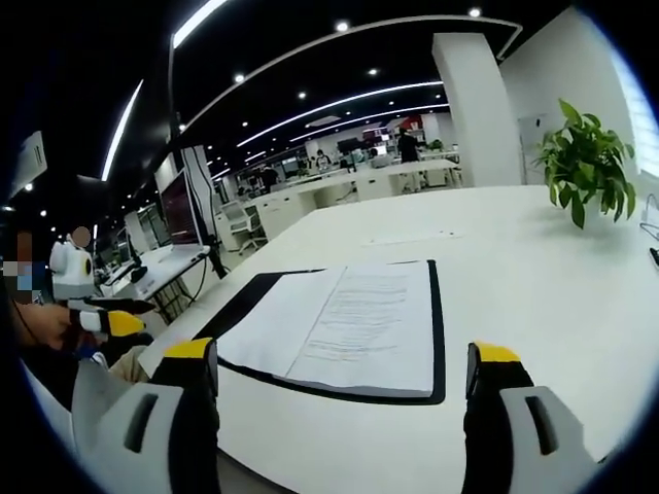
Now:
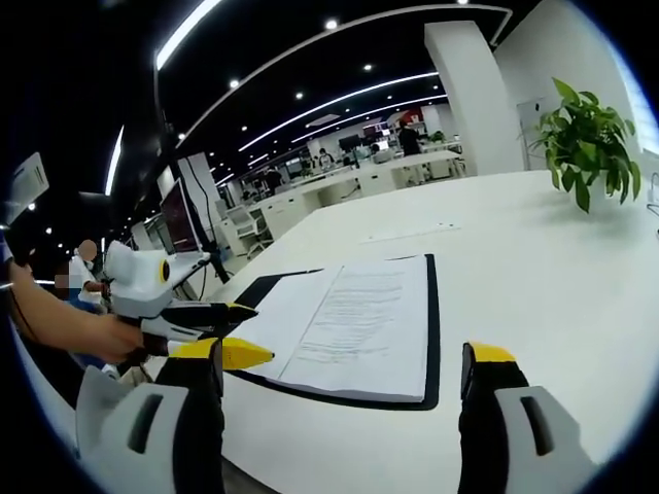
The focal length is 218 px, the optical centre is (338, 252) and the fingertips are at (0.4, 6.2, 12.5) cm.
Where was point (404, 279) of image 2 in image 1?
[407, 282]
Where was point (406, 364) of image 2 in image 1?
[413, 362]
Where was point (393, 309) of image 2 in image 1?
[399, 310]
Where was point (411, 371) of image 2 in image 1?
[418, 368]
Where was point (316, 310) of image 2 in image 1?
[321, 309]
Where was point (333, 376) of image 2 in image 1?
[342, 373]
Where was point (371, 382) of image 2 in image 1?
[381, 379]
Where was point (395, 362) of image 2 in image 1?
[404, 360]
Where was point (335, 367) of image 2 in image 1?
[344, 365]
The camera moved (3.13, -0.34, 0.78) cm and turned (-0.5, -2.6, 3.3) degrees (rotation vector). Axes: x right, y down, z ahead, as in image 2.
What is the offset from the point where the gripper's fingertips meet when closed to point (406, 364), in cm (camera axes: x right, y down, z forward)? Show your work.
Match in image 1: (413, 362)
Lens distortion: too large to triangulate
Depth ≈ 21.4 cm
Right of the camera ≈ 7.7 cm
Down from the camera ≈ 12.7 cm
Offset = (right, down, depth) − fingertips = (7.7, 12.7, 21.4) − (0.4, 6.2, 12.5) = (7.3, 6.5, 8.9) cm
If I closed now, would that point be between the fingertips? no
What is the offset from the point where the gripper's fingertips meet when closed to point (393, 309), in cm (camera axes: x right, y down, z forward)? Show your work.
Match in image 1: (399, 310)
Lens distortion: small
Without the rotation = (399, 310) rotated by (0.5, 2.6, -3.3) degrees = (413, 305)
Shift in x = 413 − 393 = 20 px
Pixels from centre = 413 − 338 = 75 px
Depth = (focal length × move right − pixels from centre × move ahead) ÷ shift = (218 × 3.13 − 75 × 0.78) ÷ 20 = (682.34 − 58.5) ÷ 20 = 623.84 ÷ 20 = 31.2 cm
Right of the camera ≈ 8.4 cm
Down from the camera ≈ 8.5 cm
Offset = (right, down, depth) − fingertips = (8.4, 8.5, 31.2) − (0.4, 6.2, 12.5) = (8.0, 2.3, 18.7) cm
If I closed now, would that point be between the fingertips? no
